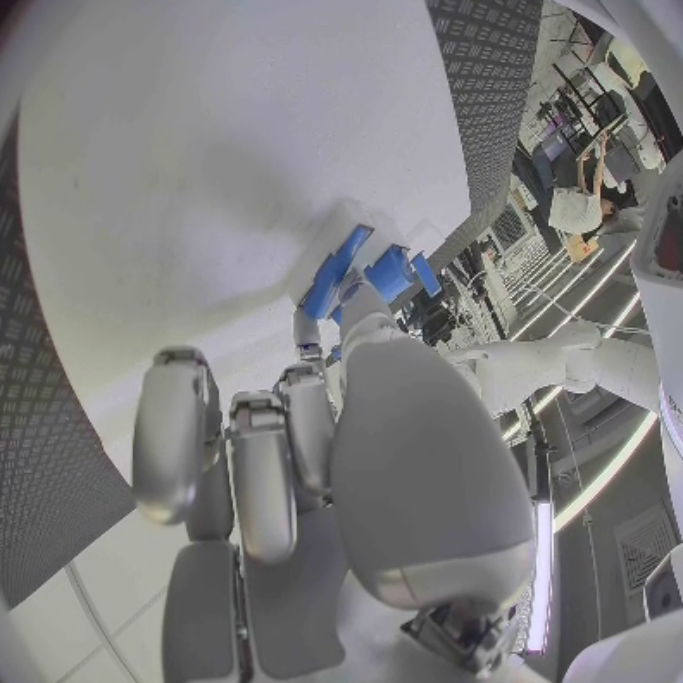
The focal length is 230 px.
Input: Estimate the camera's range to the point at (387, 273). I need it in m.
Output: Roughly 0.140 metres.
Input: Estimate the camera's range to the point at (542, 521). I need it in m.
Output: Roughly 0.427 metres.
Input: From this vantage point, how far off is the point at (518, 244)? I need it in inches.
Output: Roughly 76.3 inches.
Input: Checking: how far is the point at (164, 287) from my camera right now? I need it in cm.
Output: Roughly 7.0 centimetres.
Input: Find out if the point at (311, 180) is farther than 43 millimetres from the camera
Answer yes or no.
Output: Yes.
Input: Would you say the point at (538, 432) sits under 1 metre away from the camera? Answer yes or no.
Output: Yes.
